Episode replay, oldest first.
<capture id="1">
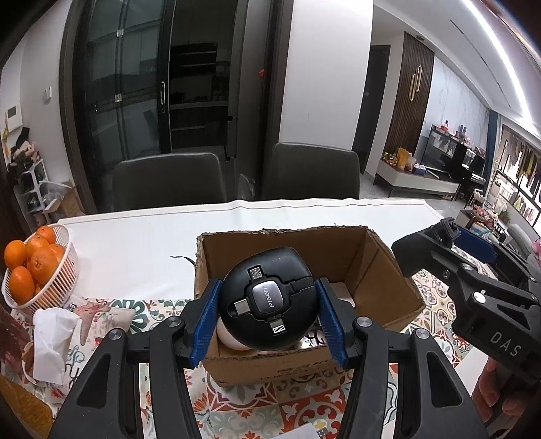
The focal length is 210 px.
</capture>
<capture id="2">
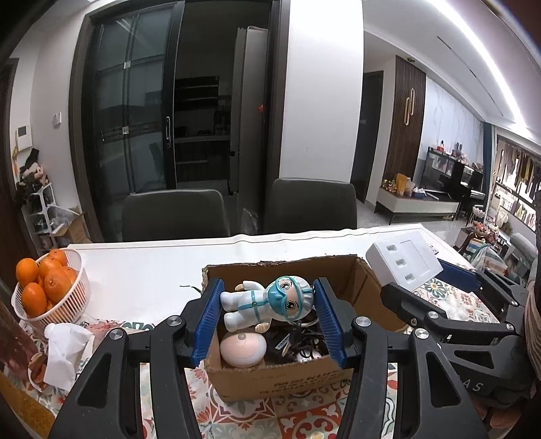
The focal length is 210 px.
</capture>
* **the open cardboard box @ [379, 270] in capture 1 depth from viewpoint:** 0.26 metres
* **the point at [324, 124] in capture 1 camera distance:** 1.27 metres
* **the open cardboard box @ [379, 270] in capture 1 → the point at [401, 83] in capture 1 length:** 2.83 metres
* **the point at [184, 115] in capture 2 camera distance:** 2.69 metres
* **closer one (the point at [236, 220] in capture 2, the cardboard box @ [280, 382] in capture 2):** The cardboard box @ [280, 382] in capture 2
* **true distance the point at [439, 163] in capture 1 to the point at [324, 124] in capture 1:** 2.77 metres
